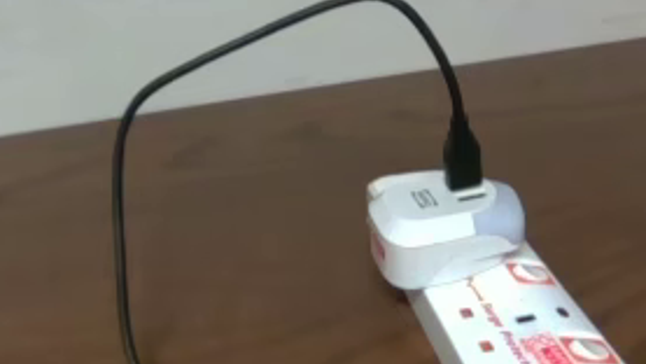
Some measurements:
Taking the point at x=357, y=323 as the reference, the point at x=535, y=29 is farther away by 0.271 m.
Taking the point at x=15, y=190 as the reference, the point at x=537, y=45 is farther away by 0.138 m.
Taking the point at x=635, y=152 as the reference, the point at x=376, y=96 is farther away by 0.098 m.
